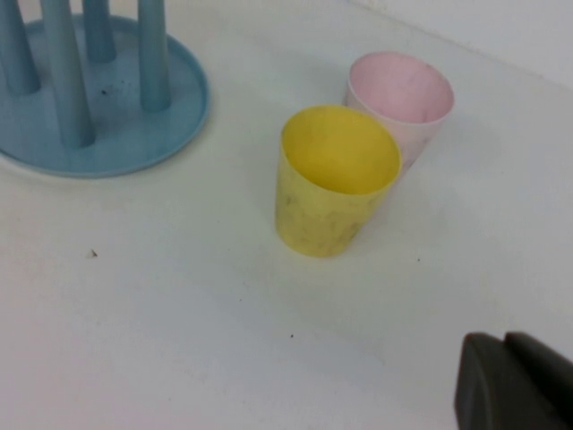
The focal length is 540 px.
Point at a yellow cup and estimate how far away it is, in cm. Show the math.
Position in the image: (336, 179)
Edges: (329, 256), (345, 106)
Apparent size = √((345 − 329)² + (256 − 106)²) = 151 px
Real size ≈ 10.2 cm
Depth = focal length × real size / apparent size = 540 × 10.2 / 151 = 36.5 cm
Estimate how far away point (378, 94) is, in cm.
42.0
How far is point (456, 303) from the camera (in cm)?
38.4
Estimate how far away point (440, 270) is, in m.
0.398
